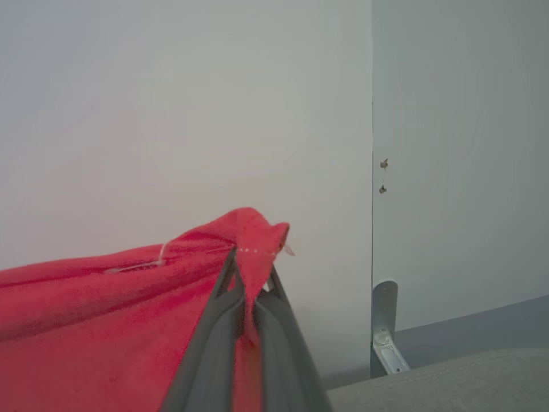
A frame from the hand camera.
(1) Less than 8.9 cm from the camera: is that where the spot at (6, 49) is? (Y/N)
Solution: N
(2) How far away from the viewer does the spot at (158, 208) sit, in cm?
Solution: 29.9 cm
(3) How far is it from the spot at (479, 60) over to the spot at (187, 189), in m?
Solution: 0.352 m
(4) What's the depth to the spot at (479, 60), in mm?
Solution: 340 mm
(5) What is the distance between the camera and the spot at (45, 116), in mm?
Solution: 246 mm
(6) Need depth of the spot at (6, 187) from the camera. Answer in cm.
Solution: 26.0 cm
